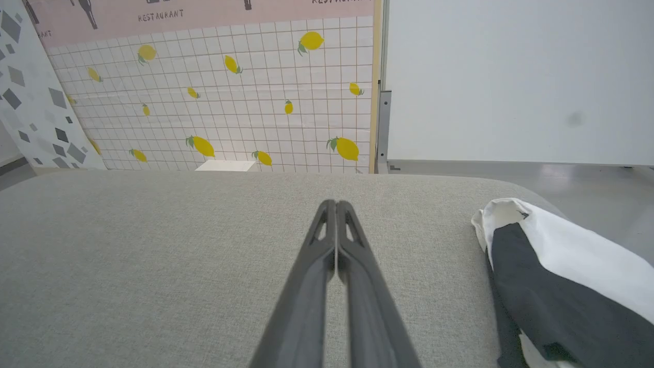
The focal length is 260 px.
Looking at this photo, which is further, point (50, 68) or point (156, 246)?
point (50, 68)

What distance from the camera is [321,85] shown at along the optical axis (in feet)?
2.542

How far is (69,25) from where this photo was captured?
799 millimetres

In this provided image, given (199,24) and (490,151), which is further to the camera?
(490,151)

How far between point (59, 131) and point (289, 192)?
50.92 inches

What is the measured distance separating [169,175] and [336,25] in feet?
1.853

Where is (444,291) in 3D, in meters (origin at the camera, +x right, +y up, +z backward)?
(0.112, -0.103, -0.244)

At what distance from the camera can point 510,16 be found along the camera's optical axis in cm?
73.1

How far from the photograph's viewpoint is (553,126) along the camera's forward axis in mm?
866

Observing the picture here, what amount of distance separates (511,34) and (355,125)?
0.541 m

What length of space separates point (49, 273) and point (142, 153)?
92.1 centimetres

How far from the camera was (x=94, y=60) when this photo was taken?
0.853m

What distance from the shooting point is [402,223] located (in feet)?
1.055

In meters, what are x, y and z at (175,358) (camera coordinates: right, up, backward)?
(-0.116, -0.133, -0.190)

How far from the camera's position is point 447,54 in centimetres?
81.1

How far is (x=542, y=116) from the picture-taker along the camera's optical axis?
85.7 cm

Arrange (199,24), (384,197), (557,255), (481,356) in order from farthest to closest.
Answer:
(199,24) → (384,197) → (557,255) → (481,356)

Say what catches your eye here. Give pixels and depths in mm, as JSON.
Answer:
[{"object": "garment", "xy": [559, 278], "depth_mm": 216}]
